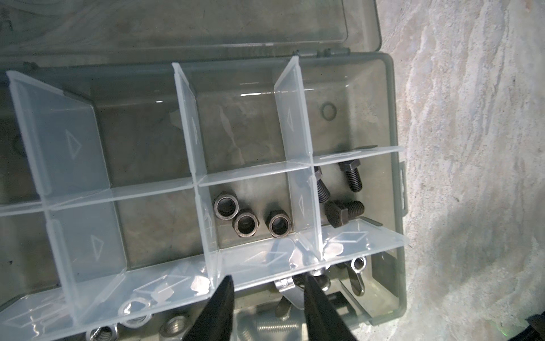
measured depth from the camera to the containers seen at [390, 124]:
14.4 cm.
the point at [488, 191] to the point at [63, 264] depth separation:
13.2 cm.
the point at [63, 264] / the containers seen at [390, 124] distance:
22.0 cm.
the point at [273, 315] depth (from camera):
17.2 cm.
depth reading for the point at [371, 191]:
17.6 cm.
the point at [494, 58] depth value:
21.8 cm.
